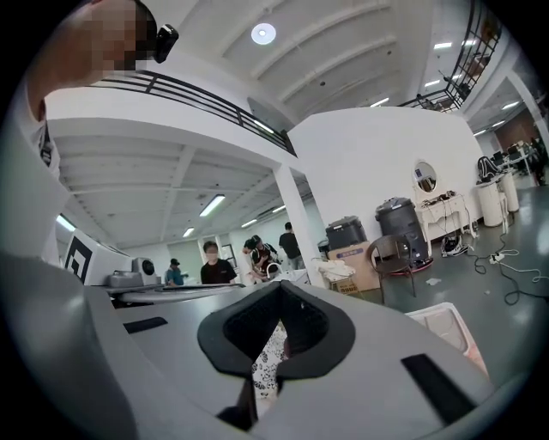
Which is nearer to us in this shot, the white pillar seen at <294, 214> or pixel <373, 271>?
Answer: Pixel <373, 271> is closer.
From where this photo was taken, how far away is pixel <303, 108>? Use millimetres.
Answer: 4457 millimetres.
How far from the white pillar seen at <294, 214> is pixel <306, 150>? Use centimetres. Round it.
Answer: Estimated: 163 centimetres.
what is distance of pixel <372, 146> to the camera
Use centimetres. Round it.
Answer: Somewhere near 189 centimetres.
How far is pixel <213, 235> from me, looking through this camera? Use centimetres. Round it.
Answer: The camera is 525 centimetres from pixel <213, 235>.
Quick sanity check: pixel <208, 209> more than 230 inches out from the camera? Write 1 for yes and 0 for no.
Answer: 0
